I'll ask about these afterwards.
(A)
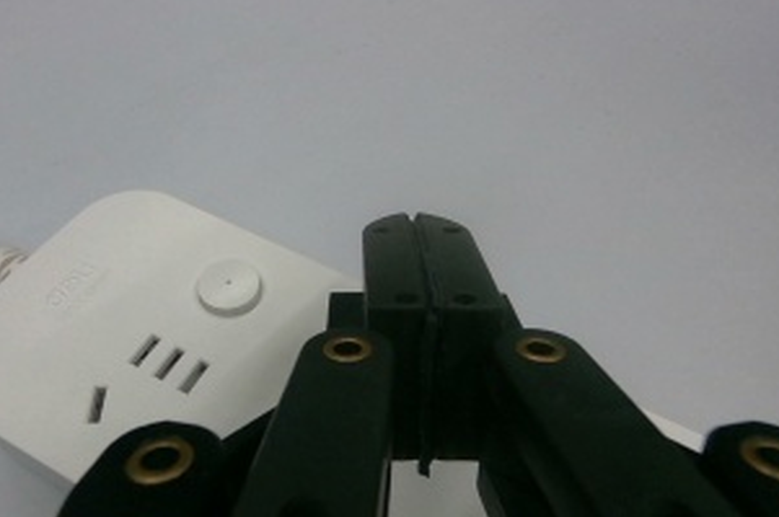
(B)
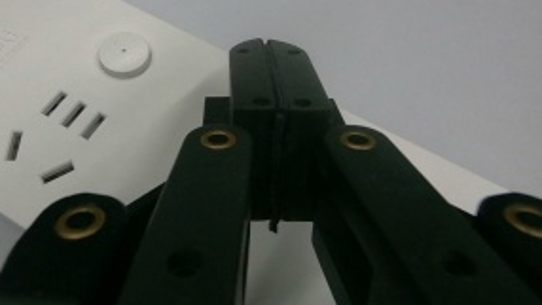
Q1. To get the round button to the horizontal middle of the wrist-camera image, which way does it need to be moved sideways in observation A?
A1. right

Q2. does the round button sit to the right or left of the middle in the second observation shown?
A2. left

